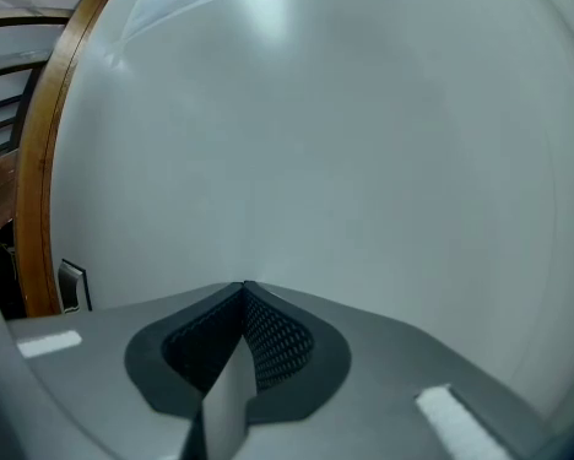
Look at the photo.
Work out how far the spot at pixel <134, 65> is from the camera's viewpoint. Use a full sentence.
Answer:
The range from the camera to the spot at pixel <134, 65> is 0.101 meters.
depth of the spot at pixel <201, 259>
Use a full sentence.
Answer:
The picture puts the spot at pixel <201, 259> at a depth of 0.111 meters.
What's the depth to the spot at pixel <288, 60>? Use a full sentence.
Answer:
The spot at pixel <288, 60> is at a depth of 0.091 meters.
Please report the distance between the lens and the spot at pixel <325, 101>. Use a full sentence.
Answer:
The distance from the camera to the spot at pixel <325, 101> is 0.092 meters.
Work out how far the spot at pixel <258, 52> is from the camera's viewpoint. Use a full sentence.
Answer:
Seen from the camera, the spot at pixel <258, 52> lies at a depth of 0.091 meters.
Where along the depth axis is the spot at pixel <259, 50>, counting from the camera? Use a full sentence.
Answer:
The spot at pixel <259, 50> is at a depth of 0.091 meters.
